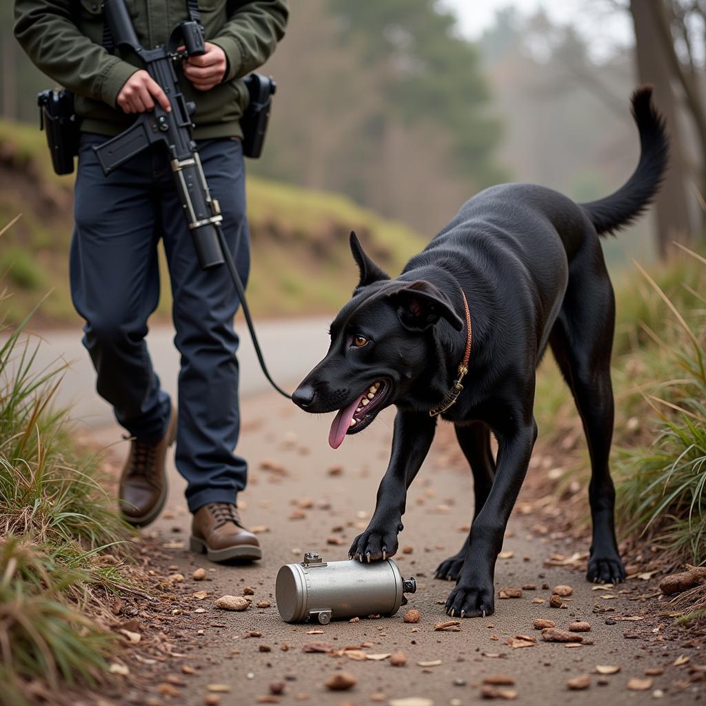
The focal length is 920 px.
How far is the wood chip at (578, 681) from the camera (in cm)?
232.4
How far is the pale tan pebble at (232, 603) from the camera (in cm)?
308.0
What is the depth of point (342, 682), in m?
2.277
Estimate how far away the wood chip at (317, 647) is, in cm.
260.9
